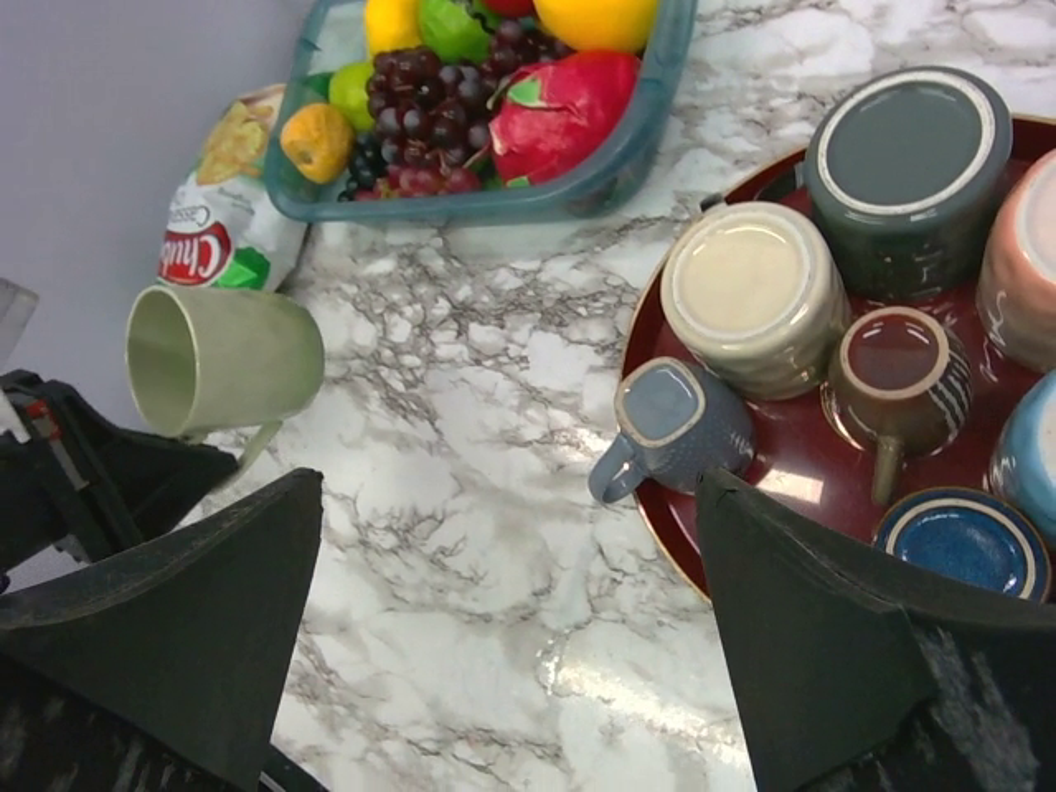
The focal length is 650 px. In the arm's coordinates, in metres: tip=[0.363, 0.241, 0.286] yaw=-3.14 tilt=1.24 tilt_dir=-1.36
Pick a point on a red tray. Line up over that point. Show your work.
Red tray: pixel (804, 466)
Spot straight below the gripper: (757, 555)
Gap right in the picture ≈ 0.031 m
Gap up in the picture ≈ 0.047 m
Picture right, in the arm's axes = (cos(yaw), sin(yaw)) = (cos(-3.14), sin(-3.14)) = (-1.000, -0.002)
Picture up, in the arm's axes = (-sin(yaw), cos(yaw)) = (0.002, -1.000)
Move = gap right × picture right + gap up × picture up = 0.031 × (-1.000, -0.002) + 0.047 × (0.002, -1.000) = (-0.031, -0.047) m
Target = tip + move = (0.363, 0.241) + (-0.031, -0.047) = (0.332, 0.194) m
Distance to move = √((-0.031)² + (-0.047)²) = 0.056 m
Lined up before moving (within 0.02 m)? 0.056 ≥ 0.02, so no
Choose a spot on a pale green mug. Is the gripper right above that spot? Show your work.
Pale green mug: pixel (218, 358)
Spot straight below the gripper: (757, 555)
Gap right in the picture ≈ -0.234 m
Gap up in the picture ≈ 0.102 m
Picture right, in the arm's axes = (cos(yaw), sin(yaw)) = (cos(-3.14), sin(-3.14)) = (-1.000, -0.002)
Picture up, in the arm's axes = (-sin(yaw), cos(yaw)) = (0.002, -1.000)
Move = gap right × picture right + gap up × picture up = -0.234 × (-1.000, -0.002) + 0.102 × (0.002, -1.000) = (0.234, -0.102) m
Target = tip + move = (0.363, 0.241) + (0.234, -0.102) = (0.597, 0.139) m
Distance to move = √(0.234² + (-0.102)²) = 0.255 m
Lined up (within 0.02 m)? 0.255 ≥ 0.02, so no
